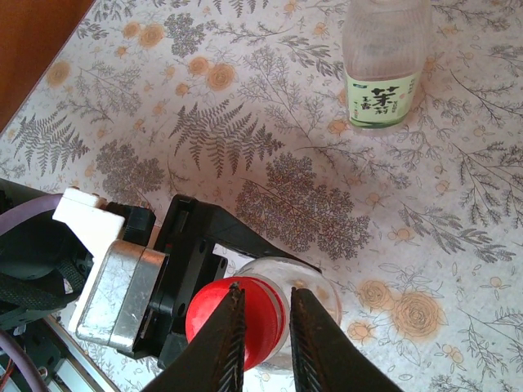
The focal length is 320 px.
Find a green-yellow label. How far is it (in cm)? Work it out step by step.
Location: (382, 101)
Edge pixels: (347, 100), (412, 100)
Apparent span = 412 - 347 = 65 px
Real span ~ 5.5 cm
Distance = focal length * real span / apparent span = 320 * 5.5 / 65 = 27.1 cm
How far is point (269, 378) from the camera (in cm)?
32.5
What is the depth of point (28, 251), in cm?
18.2
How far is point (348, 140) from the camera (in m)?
0.359
